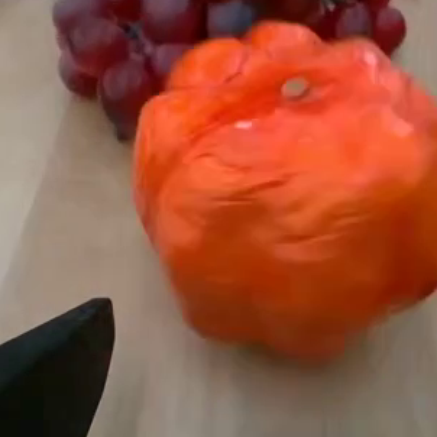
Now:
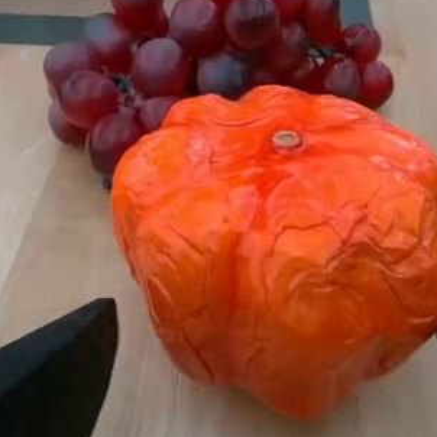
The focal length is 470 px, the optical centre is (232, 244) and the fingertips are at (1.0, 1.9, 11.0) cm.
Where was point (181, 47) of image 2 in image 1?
out of view
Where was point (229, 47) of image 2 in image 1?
out of view
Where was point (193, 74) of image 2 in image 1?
[202, 20]
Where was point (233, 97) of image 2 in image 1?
[243, 41]
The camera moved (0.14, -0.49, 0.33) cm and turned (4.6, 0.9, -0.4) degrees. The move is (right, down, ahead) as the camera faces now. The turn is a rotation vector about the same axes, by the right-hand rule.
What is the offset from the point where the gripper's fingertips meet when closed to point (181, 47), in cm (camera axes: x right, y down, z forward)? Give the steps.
Match in image 1: out of view, so can't triangulate
Estimated depth ≈ 15.1 cm
Right of the camera = (x - centre x) · depth / focal length = (181 - 232) · 15.1 / 470 = -1.6 cm
Down from the camera = (y - centre y) · depth / focal length = (47 - 244) · 15.1 / 470 = -6.3 cm
From the fingertips = (right, down, depth) - fingertips = (-1.6, -6.3, 15.1) - (1.0, 1.9, 11.0) = (-2.6, -8.2, 4.1) cm
Between the fingers? no
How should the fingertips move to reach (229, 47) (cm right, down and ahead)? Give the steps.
Match in image 1: out of view, so can't triangulate
Estimated depth ≈ 15.6 cm
Right of the camera = (x - centre x) · depth / focal length = (229 - 232) · 15.6 / 470 = -0.1 cm
Down from the camera = (y - centre y) · depth / focal length = (47 - 244) · 15.6 / 470 = -6.5 cm
From the fingertips = (right, down, depth) - fingertips = (-0.1, -6.5, 15.6) - (1.0, 1.9, 11.0) = (-1.1, -8.4, 4.6) cm
Between the fingers? no
